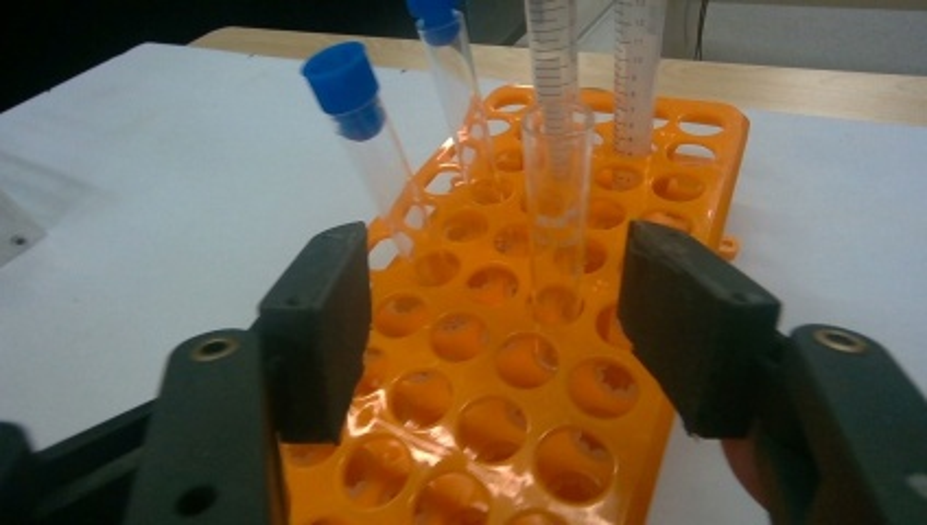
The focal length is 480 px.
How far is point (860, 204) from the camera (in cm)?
22.5
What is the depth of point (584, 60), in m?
0.406
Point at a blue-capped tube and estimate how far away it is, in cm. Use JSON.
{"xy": [436, 25], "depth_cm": 14.4}
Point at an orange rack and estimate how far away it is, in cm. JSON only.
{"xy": [506, 429], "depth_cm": 12.6}
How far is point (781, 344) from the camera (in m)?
0.072
